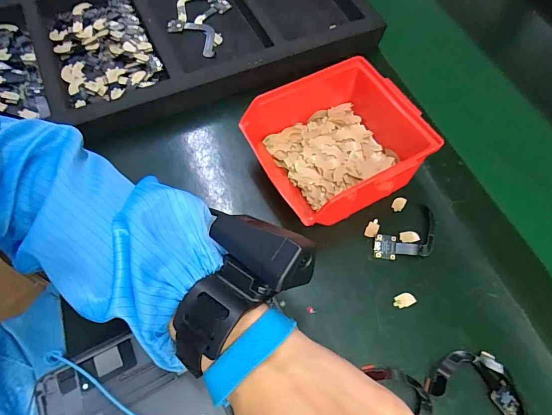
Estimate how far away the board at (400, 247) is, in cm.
31.5
